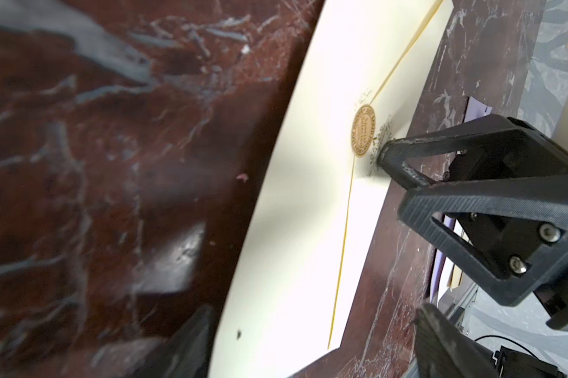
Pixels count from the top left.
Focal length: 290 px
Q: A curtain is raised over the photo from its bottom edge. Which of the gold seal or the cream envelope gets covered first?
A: The gold seal
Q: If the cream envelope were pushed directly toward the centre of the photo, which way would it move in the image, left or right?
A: Left
